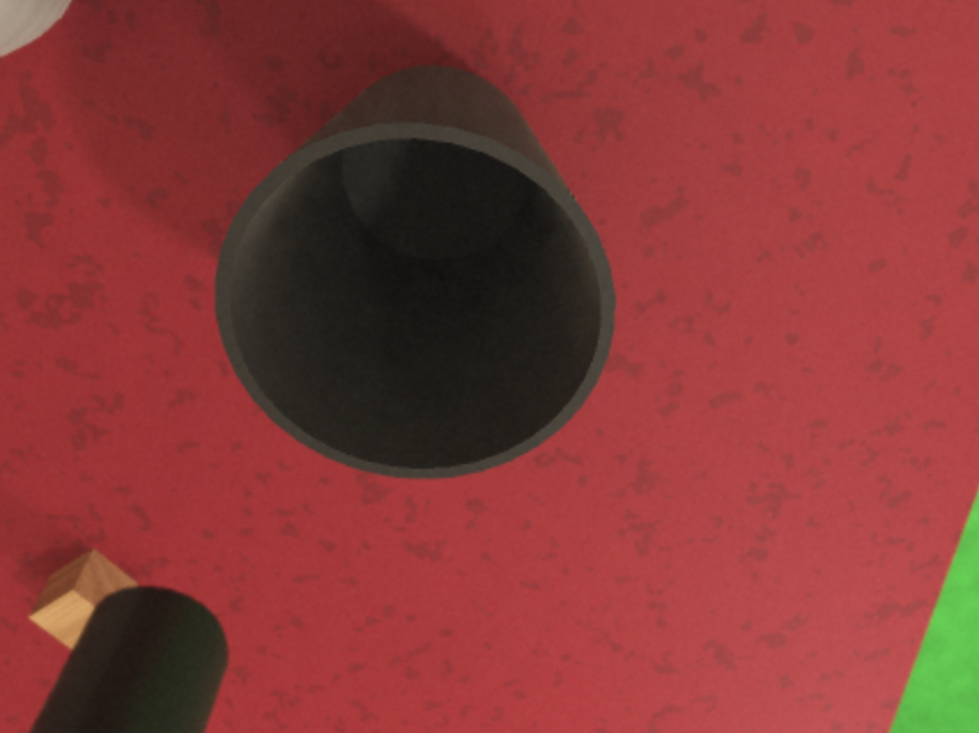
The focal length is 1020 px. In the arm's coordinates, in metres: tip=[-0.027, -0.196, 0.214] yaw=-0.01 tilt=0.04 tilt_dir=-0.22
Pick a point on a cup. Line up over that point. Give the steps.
Cup: pixel (417, 283)
Spot straight below the gripper: (547, 189)
Offset right in the picture ≈ -0.033 m
Offset up in the picture ≈ -0.053 m
Picture right, in the arm's axes = (cos(yaw), sin(yaw)) = (cos(-0.01), sin(-0.01)) = (1.000, -0.010)
Picture up, in the arm's axes = (-sin(yaw), cos(yaw)) = (0.010, 1.000)
Move = offset right · picture right + offset up · picture up = -0.033 · (1.000, -0.010) + (-0.053) · (0.010, 1.000) = (-0.034, -0.053) m
Target = tip + move = (-0.027, -0.196) + (-0.034, -0.053) = (-0.061, -0.249) m
Distance to move = √((-0.034)² + (-0.053)²) = 0.063 m
Lined up already (within 0.02 m)? 0.063 ≥ 0.02, so no
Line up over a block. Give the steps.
Block: pixel (76, 596)
Spot straight below the gripper: (547, 189)
Offset right in the picture ≈ -0.153 m
Offset up in the picture ≈ -0.165 m
Picture right, in the arm's axes = (cos(yaw), sin(yaw)) = (cos(-0.01), sin(-0.01)) = (1.000, -0.010)
Picture up, in the arm's axes = (-sin(yaw), cos(yaw)) = (0.010, 1.000)
Move = offset right · picture right + offset up · picture up = -0.153 · (1.000, -0.010) + (-0.165) · (0.010, 1.000) = (-0.155, -0.163) m
Target = tip + move = (-0.027, -0.196) + (-0.155, -0.163) = (-0.182, -0.359) m
Distance to move = √((-0.155)² + (-0.163)²) = 0.225 m
Lined up already (within 0.02 m)? 0.225 ≥ 0.02, so no
